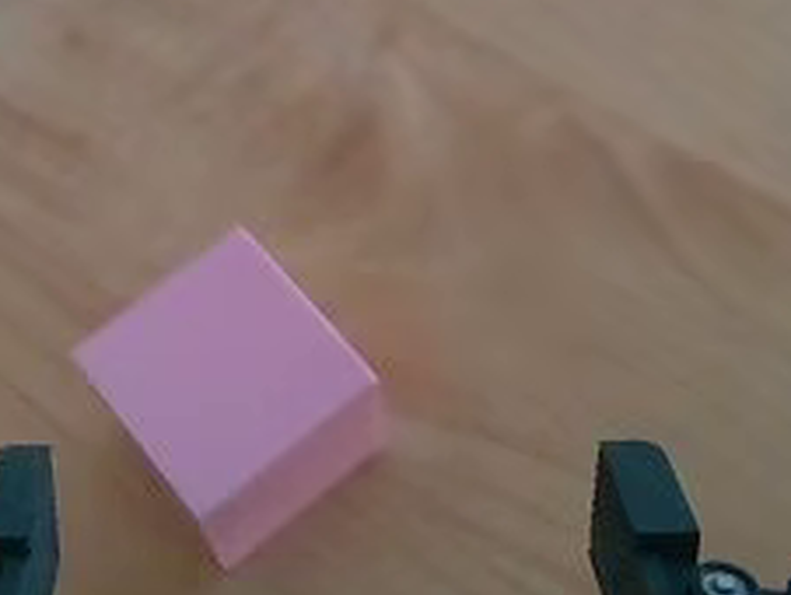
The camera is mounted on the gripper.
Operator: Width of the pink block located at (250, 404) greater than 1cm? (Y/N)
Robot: Y
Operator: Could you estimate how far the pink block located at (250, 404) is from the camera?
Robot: From where the picture was taken, the pink block located at (250, 404) is about 7in away.
